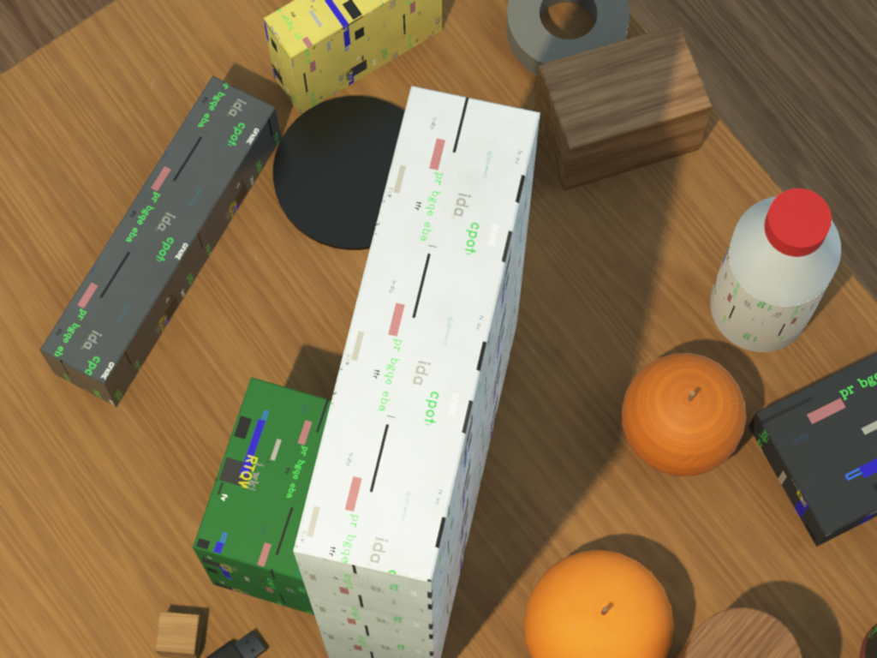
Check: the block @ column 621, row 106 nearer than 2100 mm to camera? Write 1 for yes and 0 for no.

1

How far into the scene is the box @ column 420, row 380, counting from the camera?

804 mm

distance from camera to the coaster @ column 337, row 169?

1125 mm

